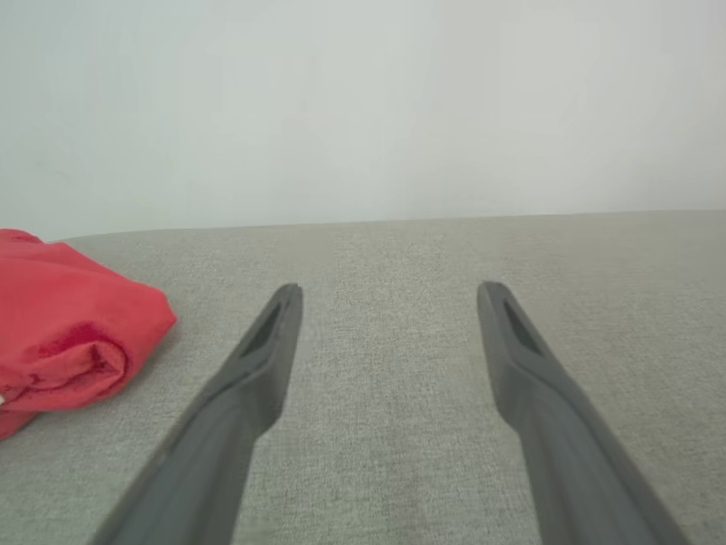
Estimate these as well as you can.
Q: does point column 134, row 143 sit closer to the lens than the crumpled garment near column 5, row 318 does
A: no
